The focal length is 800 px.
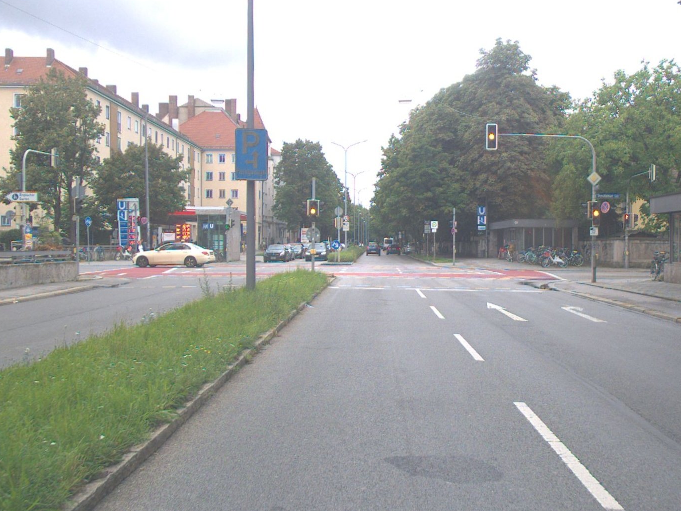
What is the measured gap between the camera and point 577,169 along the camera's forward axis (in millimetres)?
50891

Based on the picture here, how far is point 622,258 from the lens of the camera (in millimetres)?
50457

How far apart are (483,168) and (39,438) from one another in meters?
68.4

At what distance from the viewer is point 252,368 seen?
31.7 feet

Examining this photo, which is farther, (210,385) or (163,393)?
(210,385)

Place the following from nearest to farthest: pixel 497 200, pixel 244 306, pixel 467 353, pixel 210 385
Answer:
pixel 210 385
pixel 467 353
pixel 244 306
pixel 497 200

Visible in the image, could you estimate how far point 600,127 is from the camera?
5018 centimetres

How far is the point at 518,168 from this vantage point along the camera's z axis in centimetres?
6964

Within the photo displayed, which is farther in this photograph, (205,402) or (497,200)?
(497,200)

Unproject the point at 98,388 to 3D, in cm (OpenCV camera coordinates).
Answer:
(-187, 98, 638)

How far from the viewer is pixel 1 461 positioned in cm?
437

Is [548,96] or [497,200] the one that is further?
[548,96]

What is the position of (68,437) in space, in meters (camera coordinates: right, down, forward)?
(-1.63, 1.04, 4.94)

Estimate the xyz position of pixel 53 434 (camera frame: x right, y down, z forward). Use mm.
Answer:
(-1719, 1022, 4941)

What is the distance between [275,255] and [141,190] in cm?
1704

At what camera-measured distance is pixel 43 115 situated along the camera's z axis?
62624 millimetres

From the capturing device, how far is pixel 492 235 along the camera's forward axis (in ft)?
233

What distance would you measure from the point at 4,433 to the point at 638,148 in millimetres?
52164

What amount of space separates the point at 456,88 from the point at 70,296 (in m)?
58.4

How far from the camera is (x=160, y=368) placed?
7609mm

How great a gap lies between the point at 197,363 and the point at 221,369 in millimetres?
400

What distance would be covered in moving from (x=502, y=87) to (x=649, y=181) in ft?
77.8

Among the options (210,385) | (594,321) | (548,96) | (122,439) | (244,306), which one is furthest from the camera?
(548,96)
